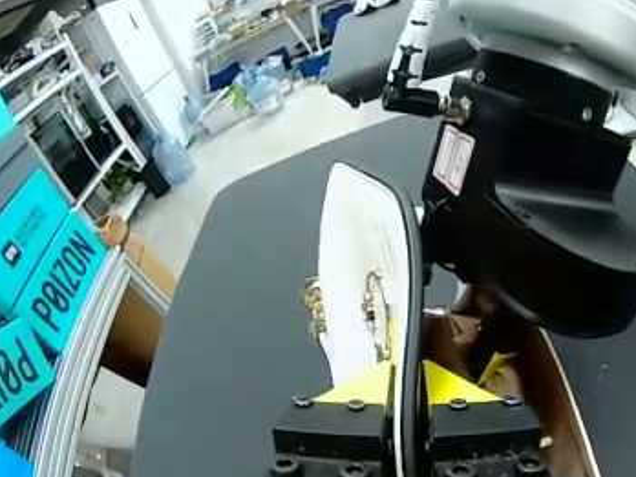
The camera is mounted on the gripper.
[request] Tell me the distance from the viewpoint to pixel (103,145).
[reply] 3.14 m
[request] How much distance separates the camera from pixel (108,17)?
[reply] 3.08 m
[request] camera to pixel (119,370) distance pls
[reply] 1.12 m
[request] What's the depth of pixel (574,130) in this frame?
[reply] 0.11 m
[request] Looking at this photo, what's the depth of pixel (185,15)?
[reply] 4.08 m
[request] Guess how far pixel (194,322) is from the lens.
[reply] 0.54 m
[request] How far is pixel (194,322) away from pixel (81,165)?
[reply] 3.11 m
